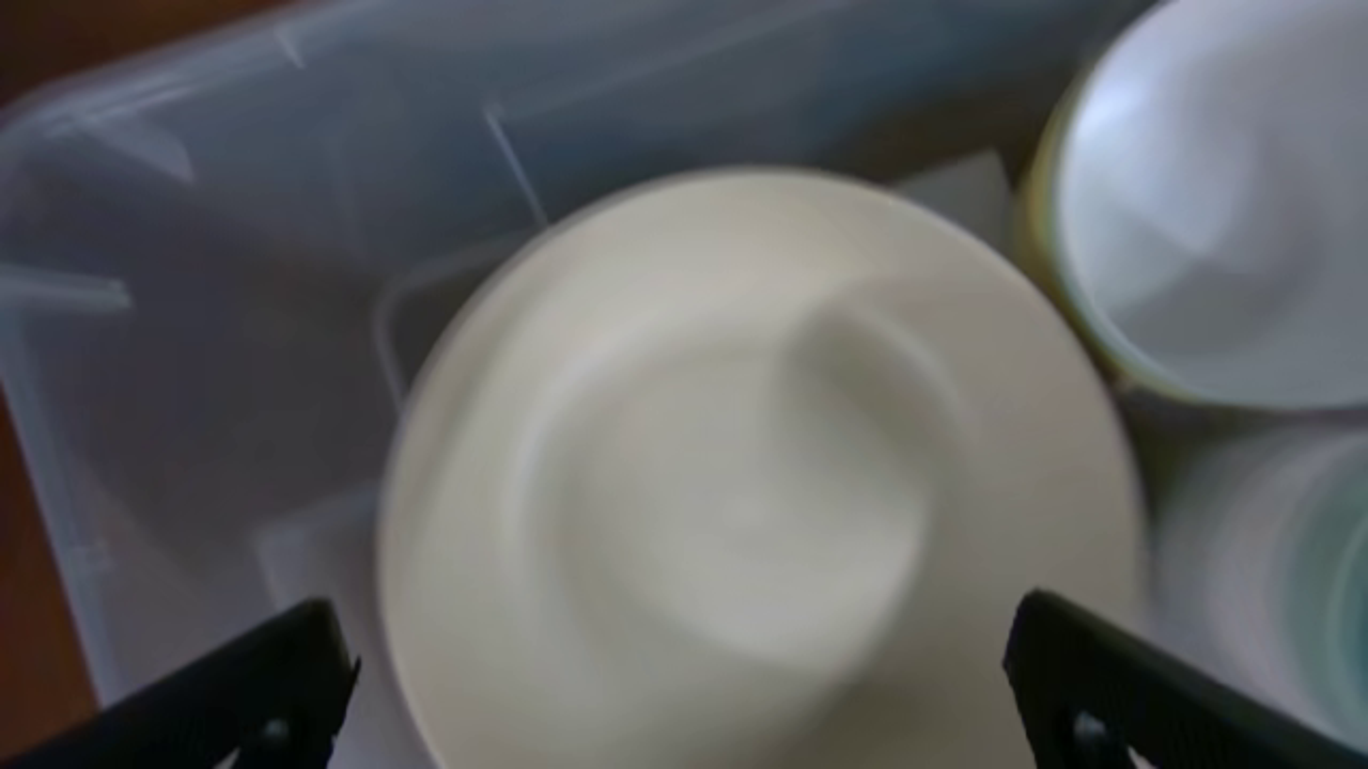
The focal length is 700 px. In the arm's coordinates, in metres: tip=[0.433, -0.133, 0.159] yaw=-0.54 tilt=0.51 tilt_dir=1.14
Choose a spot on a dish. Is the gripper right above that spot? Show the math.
Dish: at (757, 460)
Spot straight below the gripper: (708, 508)
Offset right in the image ~ 0.017 m
Offset up in the image ~ 0.017 m
Image right, in the arm's axes = (cos(yaw), sin(yaw)) = (cos(-0.54), sin(-0.54)) = (0.858, -0.514)
Image up, in the arm's axes = (-sin(yaw), cos(yaw)) = (0.514, 0.858)
Move = offset right * image right + offset up * image up = 0.017 * (0.858, -0.514) + 0.017 * (0.514, 0.858) = (0.023, 0.006) m
New position = tip + move = (0.433, -0.133) + (0.023, 0.006) = (0.456, -0.127) m
Length of the move = sqrt(0.023**2 + 0.006**2) = 0.024 m
Lined up (within 0.02 m)? 0.024 >= 0.02, so no
